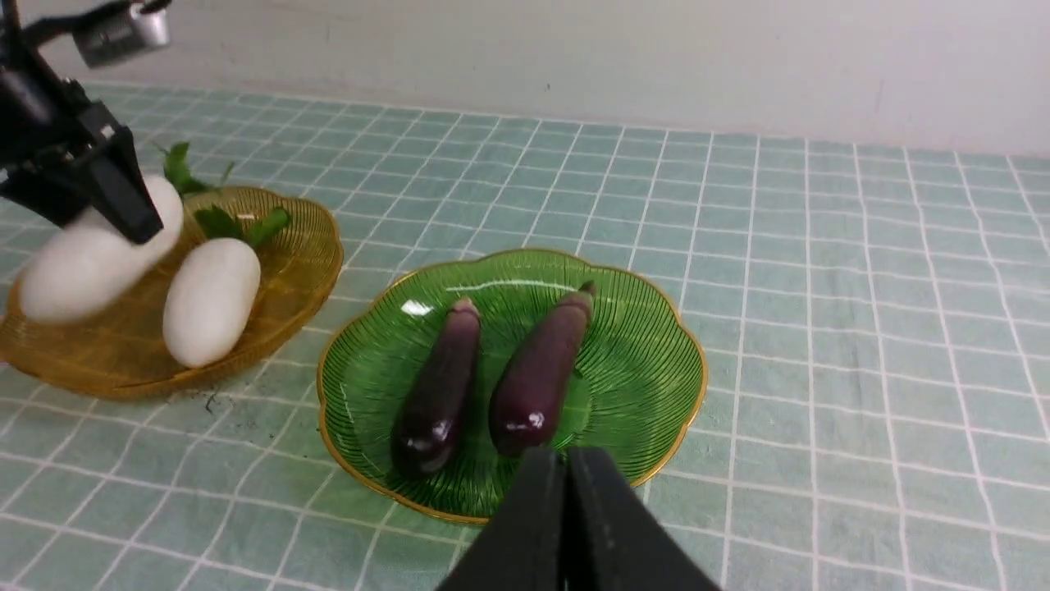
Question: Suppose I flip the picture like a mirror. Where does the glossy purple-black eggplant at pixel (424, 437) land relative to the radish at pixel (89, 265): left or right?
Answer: left

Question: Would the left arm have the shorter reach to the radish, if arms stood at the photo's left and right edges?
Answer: yes

